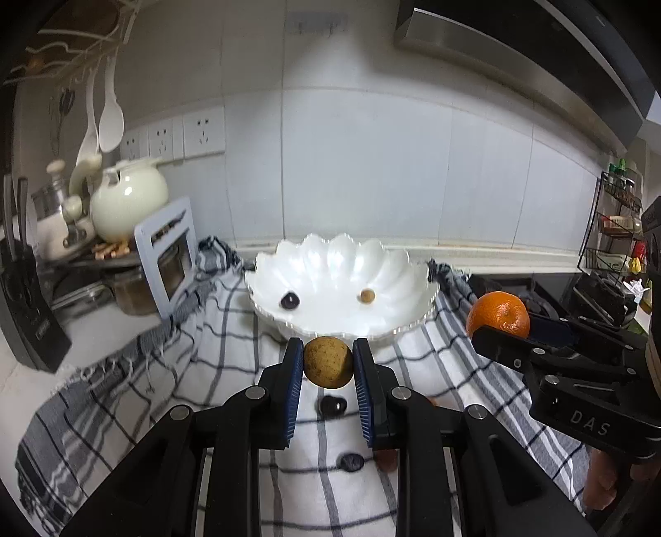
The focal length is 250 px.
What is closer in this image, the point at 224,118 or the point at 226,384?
the point at 226,384

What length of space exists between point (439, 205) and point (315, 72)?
1.210 feet

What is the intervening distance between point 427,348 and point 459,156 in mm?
398

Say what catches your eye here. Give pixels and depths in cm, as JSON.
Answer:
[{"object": "small brown fruit", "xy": [328, 361], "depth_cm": 11.3}]

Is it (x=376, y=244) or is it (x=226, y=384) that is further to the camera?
(x=376, y=244)

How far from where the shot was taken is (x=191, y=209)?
0.455m

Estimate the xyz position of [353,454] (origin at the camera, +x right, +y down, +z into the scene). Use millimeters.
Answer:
(24, 163, 196)

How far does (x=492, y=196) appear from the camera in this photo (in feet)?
1.592

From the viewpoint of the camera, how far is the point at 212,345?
0.323 metres

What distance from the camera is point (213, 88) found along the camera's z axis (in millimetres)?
333

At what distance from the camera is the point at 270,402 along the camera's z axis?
0.073 m

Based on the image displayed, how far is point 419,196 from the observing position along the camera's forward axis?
1.581 ft

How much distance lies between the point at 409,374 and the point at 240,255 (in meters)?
0.389

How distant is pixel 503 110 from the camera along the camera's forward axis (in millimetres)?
370

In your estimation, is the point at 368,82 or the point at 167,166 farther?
the point at 167,166

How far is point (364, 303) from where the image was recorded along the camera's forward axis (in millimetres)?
410

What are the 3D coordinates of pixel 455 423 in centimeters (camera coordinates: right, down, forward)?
(3.9, 4.3, 6.1)

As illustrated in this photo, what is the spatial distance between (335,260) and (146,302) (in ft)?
1.186
